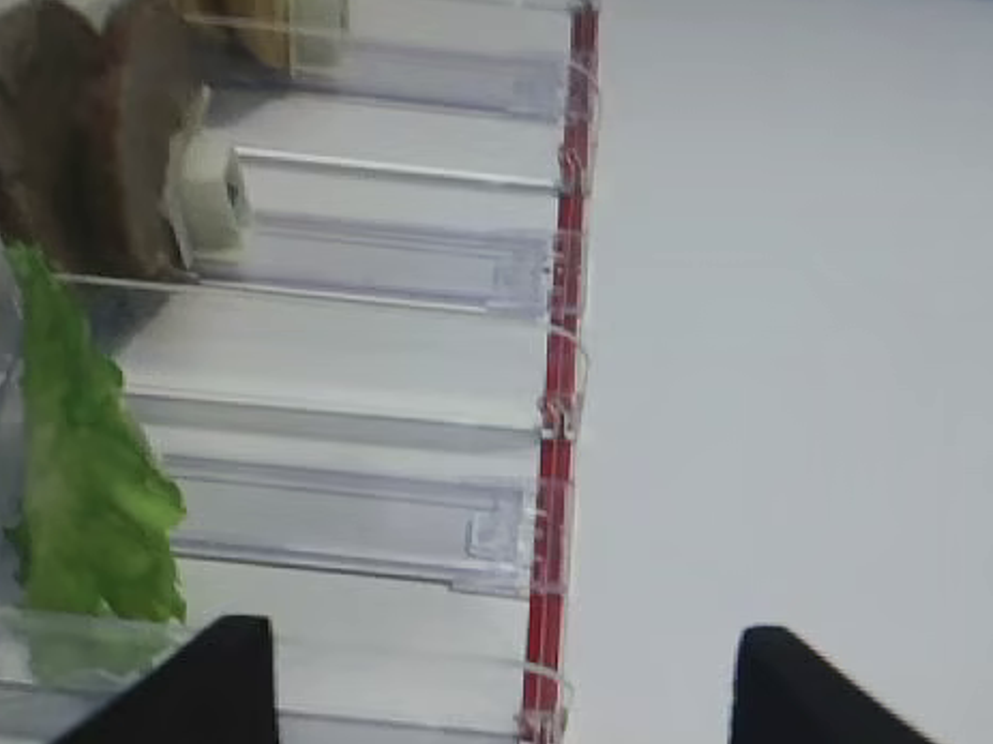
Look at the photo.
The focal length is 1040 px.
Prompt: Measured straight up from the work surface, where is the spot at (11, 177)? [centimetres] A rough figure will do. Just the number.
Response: 7

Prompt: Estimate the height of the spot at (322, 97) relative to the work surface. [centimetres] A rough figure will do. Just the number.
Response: 0

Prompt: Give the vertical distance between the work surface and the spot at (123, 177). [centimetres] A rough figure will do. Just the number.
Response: 7

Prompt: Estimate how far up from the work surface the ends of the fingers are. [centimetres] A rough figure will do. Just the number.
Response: 18

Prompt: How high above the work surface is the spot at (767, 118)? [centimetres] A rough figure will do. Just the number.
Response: 0

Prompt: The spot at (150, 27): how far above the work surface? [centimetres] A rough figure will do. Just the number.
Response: 8

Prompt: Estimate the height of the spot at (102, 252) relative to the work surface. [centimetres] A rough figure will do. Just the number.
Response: 4

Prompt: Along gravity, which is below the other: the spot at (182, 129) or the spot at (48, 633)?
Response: spot at (48, 633)

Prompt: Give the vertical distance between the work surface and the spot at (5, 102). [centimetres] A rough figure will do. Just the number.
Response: 9

